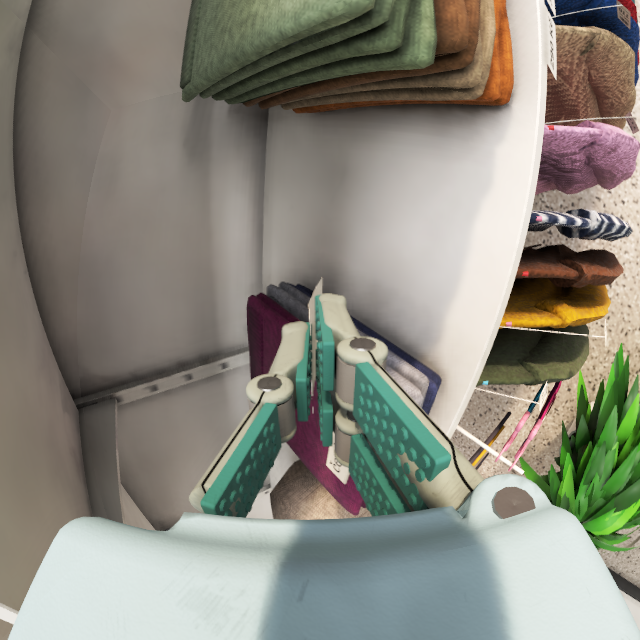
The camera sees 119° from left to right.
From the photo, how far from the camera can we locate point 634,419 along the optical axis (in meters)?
0.348

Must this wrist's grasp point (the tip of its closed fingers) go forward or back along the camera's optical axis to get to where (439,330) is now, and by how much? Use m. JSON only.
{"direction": "forward", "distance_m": 0.091}

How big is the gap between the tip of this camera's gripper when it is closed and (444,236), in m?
0.134

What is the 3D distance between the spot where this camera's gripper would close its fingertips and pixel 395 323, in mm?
142

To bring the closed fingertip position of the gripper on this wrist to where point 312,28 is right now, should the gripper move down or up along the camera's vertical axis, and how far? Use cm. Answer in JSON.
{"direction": "up", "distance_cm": 12.0}

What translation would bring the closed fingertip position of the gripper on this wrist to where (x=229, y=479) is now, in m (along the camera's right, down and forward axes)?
(-0.017, 0.019, -0.071)

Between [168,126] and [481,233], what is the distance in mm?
337

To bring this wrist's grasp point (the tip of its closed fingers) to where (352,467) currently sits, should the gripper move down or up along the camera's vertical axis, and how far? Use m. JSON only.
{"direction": "down", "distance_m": 0.033}

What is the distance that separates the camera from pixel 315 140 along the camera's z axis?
0.273 meters

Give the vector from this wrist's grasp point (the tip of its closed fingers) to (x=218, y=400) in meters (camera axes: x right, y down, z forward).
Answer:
(-0.170, 0.121, 0.364)

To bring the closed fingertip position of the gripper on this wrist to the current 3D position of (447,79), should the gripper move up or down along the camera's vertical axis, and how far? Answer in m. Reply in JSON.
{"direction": "up", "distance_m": 0.135}

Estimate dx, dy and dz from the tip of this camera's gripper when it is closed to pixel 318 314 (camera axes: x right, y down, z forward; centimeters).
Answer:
(0.2, -1.7, -1.3)

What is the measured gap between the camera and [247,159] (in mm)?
354

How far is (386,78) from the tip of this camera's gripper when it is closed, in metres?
0.153

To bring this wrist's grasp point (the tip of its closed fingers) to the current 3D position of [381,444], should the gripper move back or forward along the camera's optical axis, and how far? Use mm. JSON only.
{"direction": "back", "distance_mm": 60}

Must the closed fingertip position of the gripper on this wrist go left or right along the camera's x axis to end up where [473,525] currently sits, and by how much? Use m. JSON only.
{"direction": "right", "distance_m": 0.024}

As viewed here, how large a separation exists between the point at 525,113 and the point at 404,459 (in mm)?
193

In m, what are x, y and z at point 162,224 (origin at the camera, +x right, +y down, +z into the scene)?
(-0.188, -0.114, 0.325)

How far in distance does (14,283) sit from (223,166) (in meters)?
0.273

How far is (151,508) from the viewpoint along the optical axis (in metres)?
0.489
